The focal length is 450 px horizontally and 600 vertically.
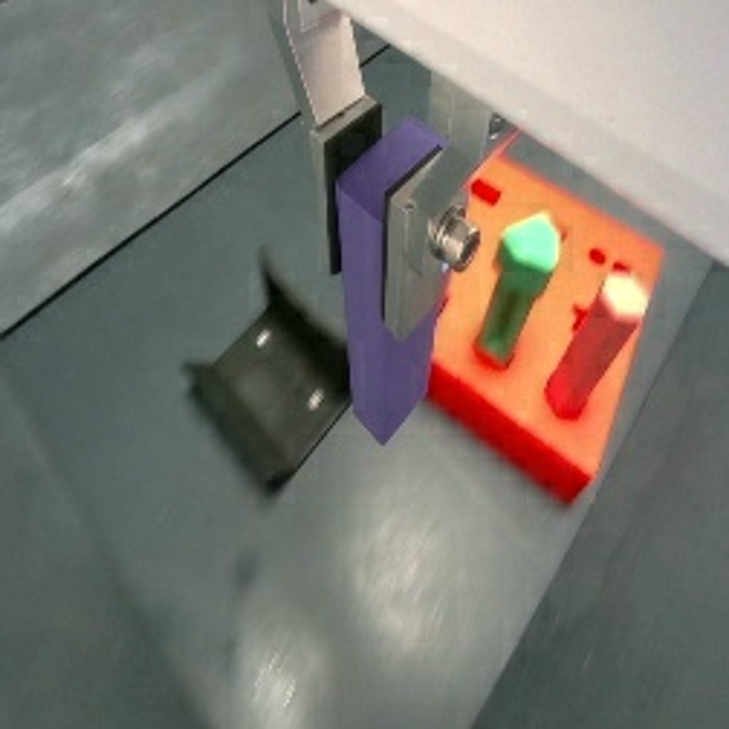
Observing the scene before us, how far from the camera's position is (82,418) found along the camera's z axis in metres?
0.420

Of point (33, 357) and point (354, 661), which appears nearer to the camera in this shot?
point (354, 661)

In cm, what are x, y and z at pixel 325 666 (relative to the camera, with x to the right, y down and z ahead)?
(-3.0, 17.5, 34.6)

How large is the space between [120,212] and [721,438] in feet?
1.990

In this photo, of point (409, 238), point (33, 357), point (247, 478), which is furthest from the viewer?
point (33, 357)

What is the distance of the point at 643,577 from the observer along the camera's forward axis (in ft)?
1.083

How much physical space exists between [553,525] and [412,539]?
0.126 metres

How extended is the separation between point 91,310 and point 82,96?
0.174 metres

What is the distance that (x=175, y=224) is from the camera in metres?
0.525

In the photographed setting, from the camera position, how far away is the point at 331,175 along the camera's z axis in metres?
0.139

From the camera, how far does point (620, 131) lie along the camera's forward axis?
0.061m

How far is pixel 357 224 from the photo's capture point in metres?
0.138

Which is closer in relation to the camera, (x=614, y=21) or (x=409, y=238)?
(x=614, y=21)

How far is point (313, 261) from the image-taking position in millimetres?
510

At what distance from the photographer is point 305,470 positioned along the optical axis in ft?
1.344

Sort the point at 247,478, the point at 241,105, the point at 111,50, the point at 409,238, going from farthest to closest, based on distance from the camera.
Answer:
the point at 241,105
the point at 111,50
the point at 247,478
the point at 409,238

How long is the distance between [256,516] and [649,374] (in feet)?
1.330

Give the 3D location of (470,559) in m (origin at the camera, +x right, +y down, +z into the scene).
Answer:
(0.090, 0.124, 0.384)

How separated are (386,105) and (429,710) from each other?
21.77 inches

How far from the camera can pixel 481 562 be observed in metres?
0.383

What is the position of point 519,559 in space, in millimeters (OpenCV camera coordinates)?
(132, 125, 385)

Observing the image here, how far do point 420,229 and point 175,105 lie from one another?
0.514 m
